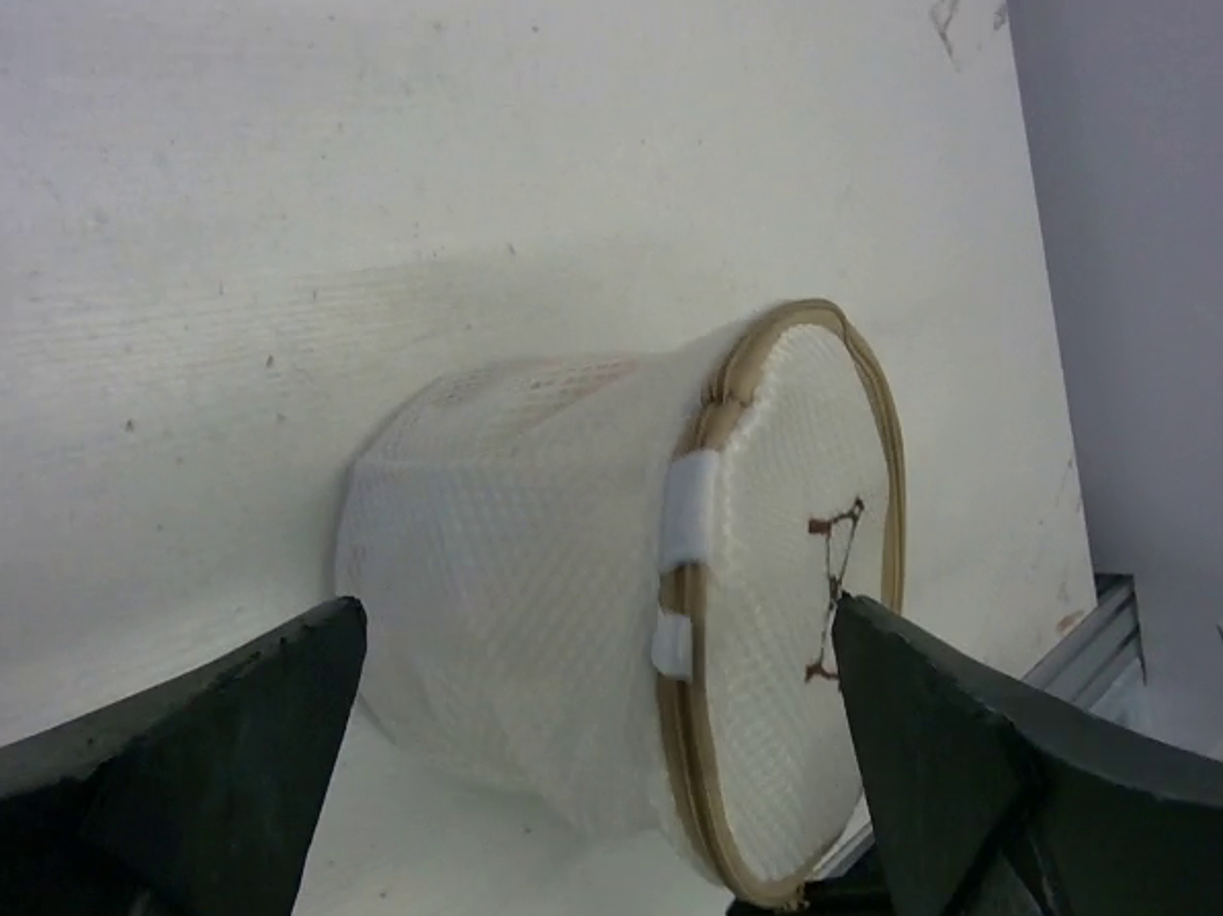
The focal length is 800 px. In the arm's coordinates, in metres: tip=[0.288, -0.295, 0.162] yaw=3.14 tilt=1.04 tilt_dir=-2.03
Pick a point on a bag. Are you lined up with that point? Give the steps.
Bag: pixel (582, 593)
Where the gripper would land if lowered vertically: (416, 572)
Gap right in the image ≈ 0.015 m
Gap up in the image ≈ -0.001 m
Image right, in the arm's axes = (cos(yaw), sin(yaw)) = (cos(3.14), sin(3.14)) = (-1.000, 0.002)
Image up, in the arm's axes = (-sin(yaw), cos(yaw)) = (-0.002, -1.000)
Move = gap right × image right + gap up × image up = 0.015 × (-1.000, 0.002) + (-0.001) × (-0.002, -1.000) = (-0.015, 0.001) m
Target = tip + move = (0.288, -0.295) + (-0.015, 0.001) = (0.273, -0.294) m
Length of the move = √((-0.015)² + 0.001²) = 0.015 m
Lined up (within 0.02 m)? 0.015 < 0.02, so yes
